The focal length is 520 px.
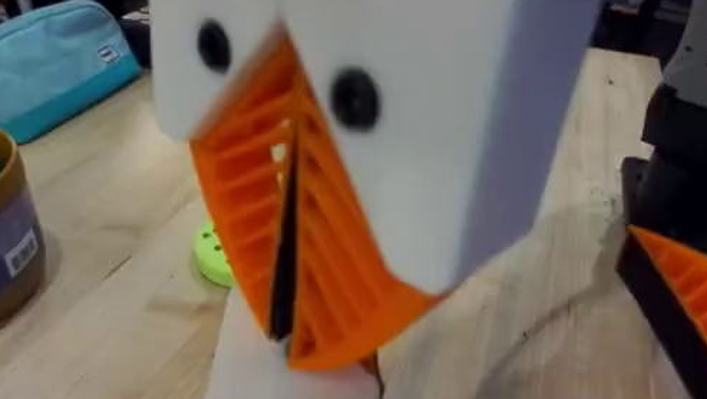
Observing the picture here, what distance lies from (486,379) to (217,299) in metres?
0.198

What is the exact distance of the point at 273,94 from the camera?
13.1 cm

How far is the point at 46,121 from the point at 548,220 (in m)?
0.526

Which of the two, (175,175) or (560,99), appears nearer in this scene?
(560,99)

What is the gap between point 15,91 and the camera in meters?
0.546

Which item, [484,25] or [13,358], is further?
[13,358]

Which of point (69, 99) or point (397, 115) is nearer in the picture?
point (397, 115)

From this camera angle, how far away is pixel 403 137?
9.1 cm

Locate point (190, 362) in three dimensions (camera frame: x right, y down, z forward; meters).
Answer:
(-0.105, 0.105, 0.338)

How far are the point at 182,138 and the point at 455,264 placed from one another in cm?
9.0

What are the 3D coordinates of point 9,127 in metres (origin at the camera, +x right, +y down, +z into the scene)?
(-0.341, -0.071, 0.541)

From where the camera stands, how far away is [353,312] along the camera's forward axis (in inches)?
5.05

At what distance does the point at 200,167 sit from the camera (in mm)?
156

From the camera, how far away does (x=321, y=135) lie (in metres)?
0.119

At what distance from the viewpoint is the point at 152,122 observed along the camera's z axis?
0.605m

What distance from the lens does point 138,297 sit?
38.4 cm

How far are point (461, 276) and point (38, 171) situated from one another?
53.4cm
